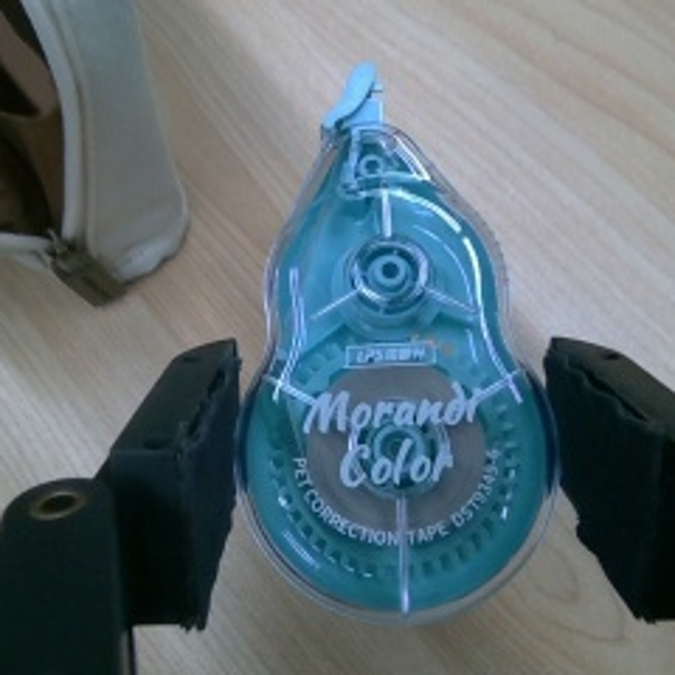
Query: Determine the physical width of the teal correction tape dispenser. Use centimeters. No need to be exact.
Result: 4
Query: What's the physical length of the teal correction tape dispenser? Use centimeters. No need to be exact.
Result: 6
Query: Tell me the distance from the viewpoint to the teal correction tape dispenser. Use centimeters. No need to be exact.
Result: 8
